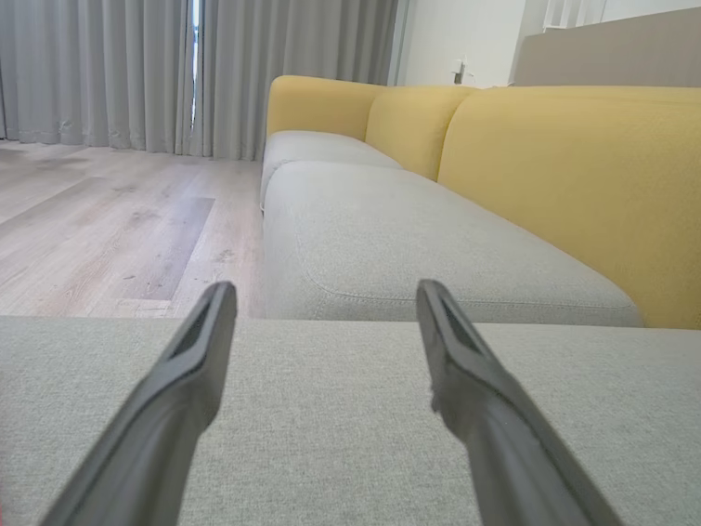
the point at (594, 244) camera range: 90.2cm.
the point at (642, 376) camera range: 41.2cm.
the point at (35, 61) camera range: 304.0cm.
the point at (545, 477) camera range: 6.3cm.
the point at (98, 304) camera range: 114.0cm.
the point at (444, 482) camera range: 25.9cm.
